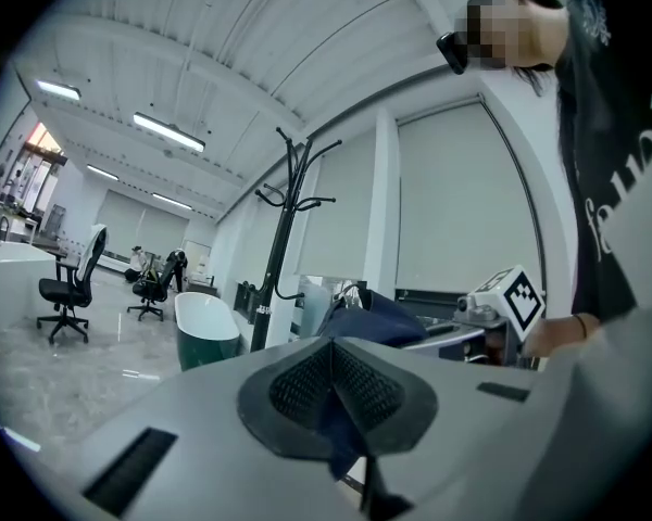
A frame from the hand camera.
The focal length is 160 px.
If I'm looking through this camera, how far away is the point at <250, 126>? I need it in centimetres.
170.7 cm
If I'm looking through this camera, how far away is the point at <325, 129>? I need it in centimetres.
158.0 cm
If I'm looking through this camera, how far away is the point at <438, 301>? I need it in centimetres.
76.8 cm
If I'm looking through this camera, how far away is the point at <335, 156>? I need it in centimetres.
157.2 cm
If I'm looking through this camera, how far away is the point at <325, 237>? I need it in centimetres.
134.4 cm
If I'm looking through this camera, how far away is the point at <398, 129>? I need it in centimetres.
113.0 cm
